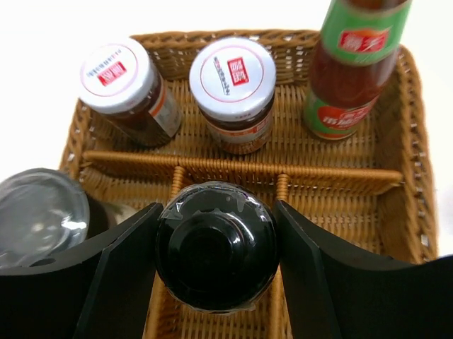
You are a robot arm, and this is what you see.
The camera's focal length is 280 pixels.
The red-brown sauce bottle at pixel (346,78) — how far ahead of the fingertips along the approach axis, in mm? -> Around 64 millimeters forward.
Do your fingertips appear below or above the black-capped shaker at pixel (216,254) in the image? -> The fingertips appear above the black-capped shaker at pixel (216,254) in the image.
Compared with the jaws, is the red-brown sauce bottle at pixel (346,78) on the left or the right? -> Right, judging by the image.
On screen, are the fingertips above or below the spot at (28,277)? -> In the image, the fingertips are above the spot at (28,277).
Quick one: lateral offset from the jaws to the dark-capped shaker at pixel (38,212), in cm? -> Maybe 9.1 centimeters to the left.
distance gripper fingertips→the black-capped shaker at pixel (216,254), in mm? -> Around 45 millimeters to the black-capped shaker at pixel (216,254).
